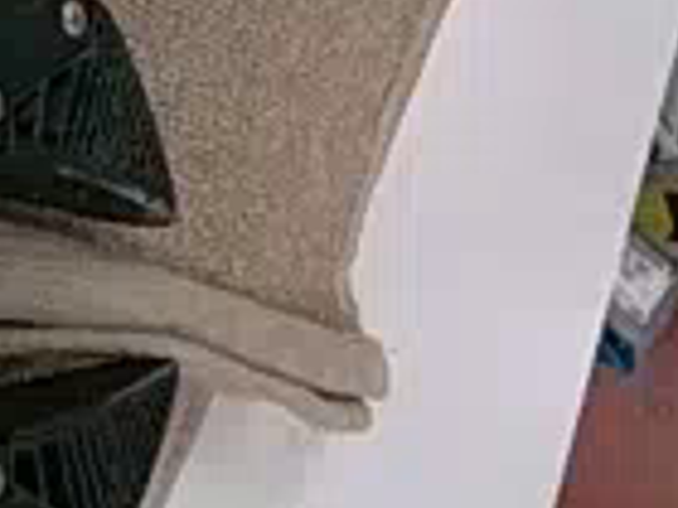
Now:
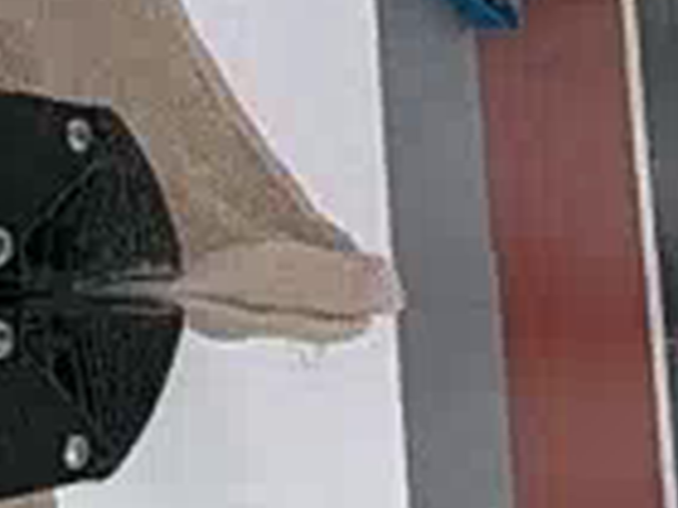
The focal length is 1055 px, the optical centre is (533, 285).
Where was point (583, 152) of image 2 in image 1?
[656, 493]
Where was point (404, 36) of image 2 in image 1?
hidden
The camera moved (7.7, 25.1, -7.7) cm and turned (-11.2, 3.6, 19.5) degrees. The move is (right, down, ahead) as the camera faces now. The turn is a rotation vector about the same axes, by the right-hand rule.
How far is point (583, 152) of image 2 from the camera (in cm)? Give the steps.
Same point in image 1: (656, 493)
Lens distortion: small
Corrected for the turn = (656, 493) rotated by (11.2, -3.6, -19.5) degrees = (615, 247)
Shift in y = 247 - 152 = 95 px
Pixels from centre = 247 - 285 = -38 px
Depth = (focal length · move down - pixels from centre · move ahead) / shift = (1055 · 25.1 - (-38) · (-7.7)) / 95 = (26480.5 - 292.6) / 95 = 26187.9 / 95 = 275.7 cm
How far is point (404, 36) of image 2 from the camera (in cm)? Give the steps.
Same point in image 1: hidden, so can't triangulate
Depth by eye ≈ 202.2 cm
